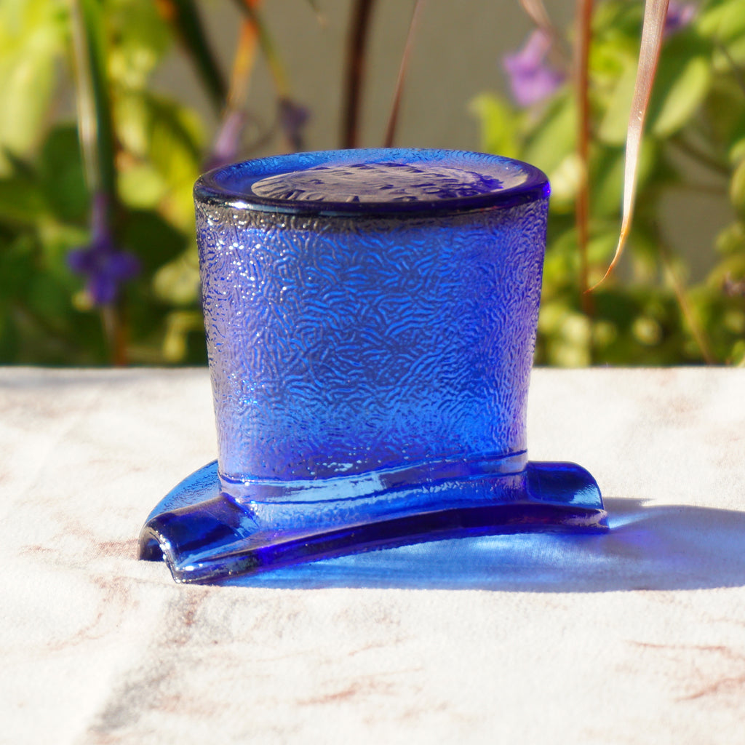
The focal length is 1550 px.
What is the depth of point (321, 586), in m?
0.259
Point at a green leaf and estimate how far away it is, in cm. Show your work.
Pixel: (679, 85)
Endpoints: (662, 136), (694, 36)
Apparent span = √((694 - 662)² + (136 - 36)²) = 105 px
True span ≈ 2.9 cm
Distance from the camera = focal length × true span / apparent span = 1550 × 2.9 / 105 = 42.8 cm
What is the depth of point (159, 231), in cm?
49.4
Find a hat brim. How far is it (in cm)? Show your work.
Pixel: (359, 524)
Endpoints: (140, 539), (601, 498)
Apparent span = √((601 - 140)² + (539 - 498)²) = 463 px
True span ≈ 7.9 cm
Distance from the camera = focal length × true span / apparent span = 1550 × 7.9 / 463 = 26.4 cm
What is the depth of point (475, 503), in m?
0.265
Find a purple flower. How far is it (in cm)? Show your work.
Pixel: (102, 259)
Endpoints: (95, 196), (107, 303)
Apparent span = √((107 - 95)² + (303 - 196)²) = 108 px
True span ≈ 3.1 cm
Distance from the camera = focal length × true span / apparent span = 1550 × 3.1 / 108 = 44.5 cm
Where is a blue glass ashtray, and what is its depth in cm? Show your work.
Pixel: (367, 361)
Endpoints: (304, 559), (434, 153)
Apparent span = √((434 - 304)² + (559 - 153)²) = 426 px
True span ≈ 7.1 cm
Distance from the camera = focal length × true span / apparent span = 1550 × 7.1 / 426 = 25.8 cm
